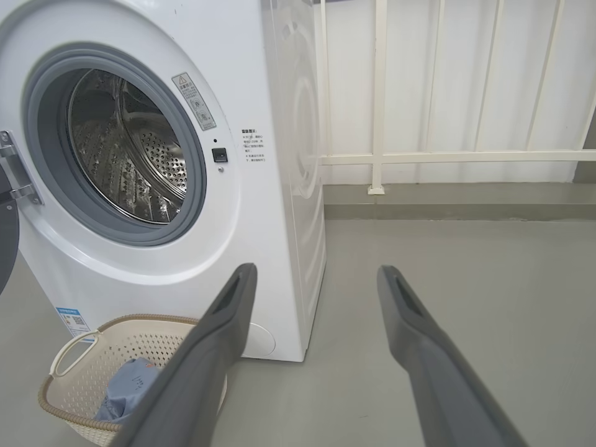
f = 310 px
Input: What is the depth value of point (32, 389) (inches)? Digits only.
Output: 25.3
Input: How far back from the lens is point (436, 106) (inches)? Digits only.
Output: 43.4
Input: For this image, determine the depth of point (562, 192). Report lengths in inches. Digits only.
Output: 43.2
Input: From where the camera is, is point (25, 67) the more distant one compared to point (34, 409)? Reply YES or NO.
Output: NO
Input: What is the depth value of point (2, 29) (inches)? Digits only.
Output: 15.7
